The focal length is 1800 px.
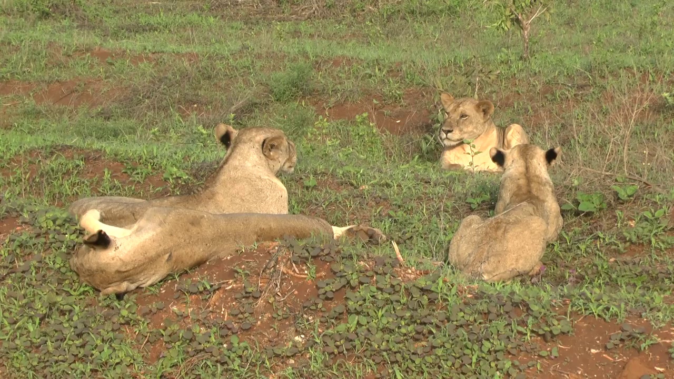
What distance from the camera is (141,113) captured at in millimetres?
23094

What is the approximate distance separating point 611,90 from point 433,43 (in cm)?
621

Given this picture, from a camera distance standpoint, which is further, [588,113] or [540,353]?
[588,113]

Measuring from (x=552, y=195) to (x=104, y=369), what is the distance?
4972 millimetres

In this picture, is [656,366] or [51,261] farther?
[51,261]

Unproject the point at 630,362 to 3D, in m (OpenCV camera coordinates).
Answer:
(1.47, 0.87, 9.00)

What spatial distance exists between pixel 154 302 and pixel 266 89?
14.0 m

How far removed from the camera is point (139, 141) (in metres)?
20.0

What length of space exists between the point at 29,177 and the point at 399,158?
604cm

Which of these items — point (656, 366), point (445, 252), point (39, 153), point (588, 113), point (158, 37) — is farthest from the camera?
point (158, 37)

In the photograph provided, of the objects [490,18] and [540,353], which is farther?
[490,18]

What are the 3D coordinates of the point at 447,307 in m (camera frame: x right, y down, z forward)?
(0.61, 0.65, 9.85)

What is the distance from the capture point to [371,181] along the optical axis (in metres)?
15.9

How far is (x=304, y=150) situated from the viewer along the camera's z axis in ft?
64.6

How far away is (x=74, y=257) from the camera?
10.5 meters

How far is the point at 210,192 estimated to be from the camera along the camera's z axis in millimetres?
13469

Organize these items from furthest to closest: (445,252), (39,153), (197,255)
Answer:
(39,153), (445,252), (197,255)

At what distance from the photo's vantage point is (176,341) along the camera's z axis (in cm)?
977

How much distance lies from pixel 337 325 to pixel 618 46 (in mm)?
16411

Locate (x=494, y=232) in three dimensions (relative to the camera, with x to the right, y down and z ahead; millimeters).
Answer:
(1065, 291, 12180)

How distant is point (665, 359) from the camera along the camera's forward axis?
9078 mm

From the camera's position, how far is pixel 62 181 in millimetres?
15484

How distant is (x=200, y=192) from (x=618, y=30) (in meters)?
15.2
